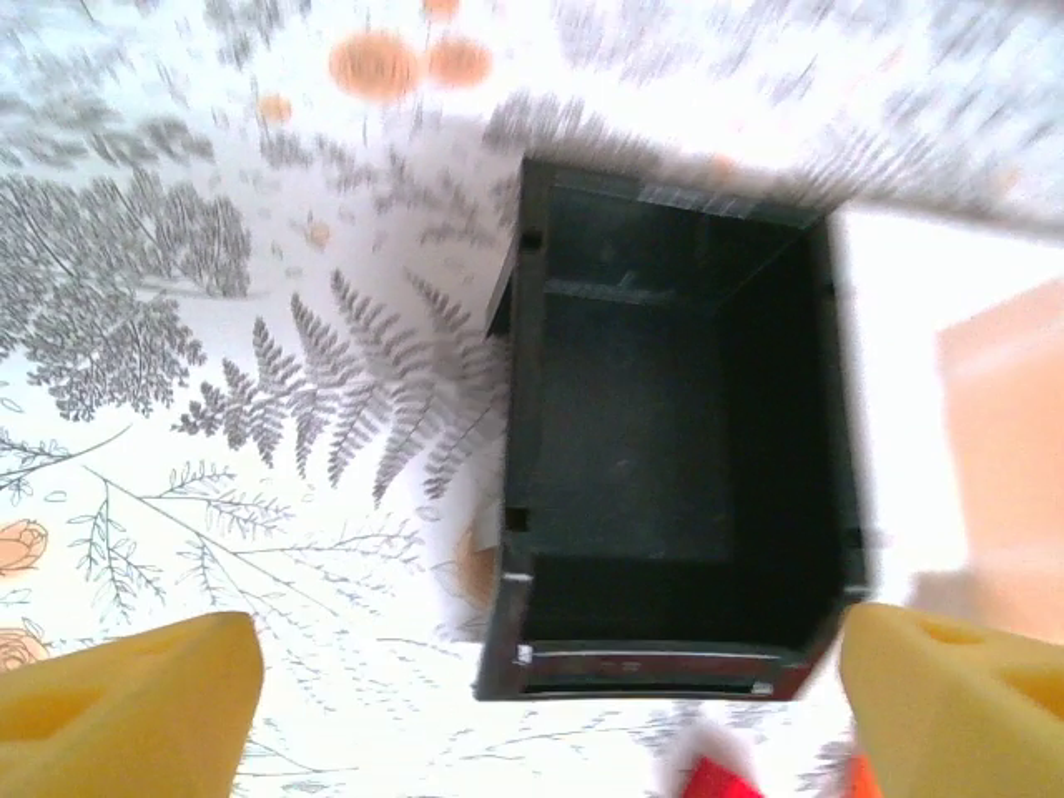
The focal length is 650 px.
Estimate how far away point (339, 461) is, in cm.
25.6
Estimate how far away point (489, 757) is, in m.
0.238
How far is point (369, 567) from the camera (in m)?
0.247
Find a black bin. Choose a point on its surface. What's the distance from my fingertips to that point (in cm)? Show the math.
Where the fingertips would meet: pixel (550, 637), depth ≈ 9.4 cm
Black bin: pixel (665, 416), depth ≈ 28.5 cm
Forward = object depth − fingertip depth = 28.5 − 9.4 = 19.1 cm
Right of the fingertips ≈ 5.5 cm
Down from the fingertips ≈ -2.7 cm
Total distance = √(forward² + right² + down²) = √(19.1² + 5.5² + (-2.7)²) = 20.1 cm
